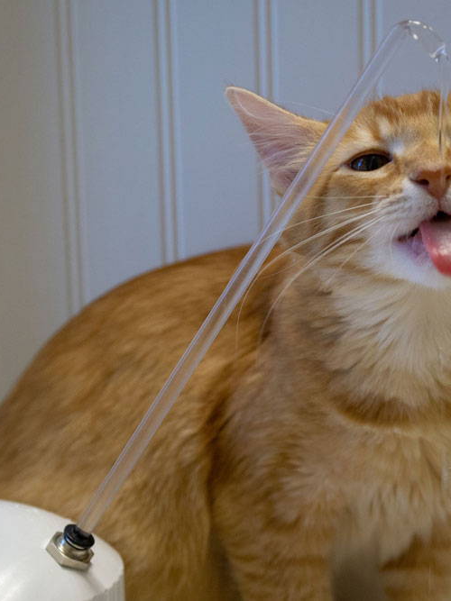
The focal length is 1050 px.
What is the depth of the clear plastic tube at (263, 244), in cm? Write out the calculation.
Edge pixels: (421, 22), (89, 533)
Actual span ≈ 23.3 cm
Span in the image = √((421 − 89)² + (533 − 22)²) = 609 px
Depth = focal length × actual span ÷ span in the image = 1050 × 23.3 ÷ 609 = 40.2 cm
